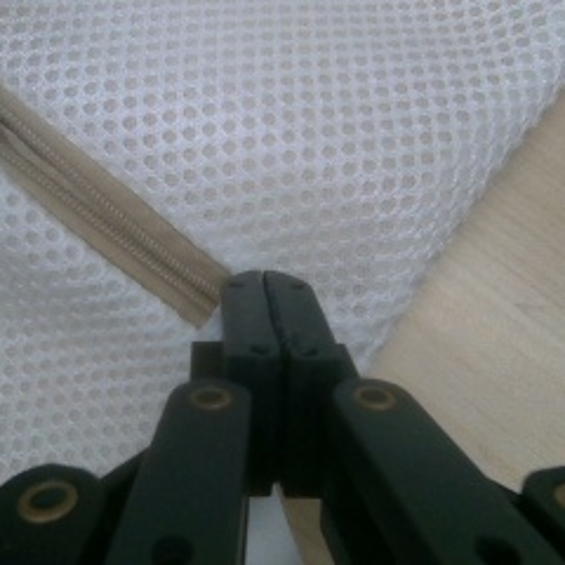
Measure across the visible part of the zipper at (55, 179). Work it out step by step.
True size ≈ 1.5 cm
Opposite edges: (38, 199), (80, 151)
Size in the image = √((80 − 38)² + (199 − 151)²) = 64 px
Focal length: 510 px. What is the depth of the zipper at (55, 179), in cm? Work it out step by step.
Depth = focal length × true size ÷ size in the image = 510 × 1.5 ÷ 64 = 12.0 cm
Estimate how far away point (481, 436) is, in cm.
10.8
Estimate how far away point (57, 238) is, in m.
0.117
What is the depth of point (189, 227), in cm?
10.3
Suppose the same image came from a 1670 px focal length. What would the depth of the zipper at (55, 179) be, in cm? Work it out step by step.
Depth = focal length × true size ÷ size in the image = 1670 × 1.5 ÷ 64 = 39.1 cm
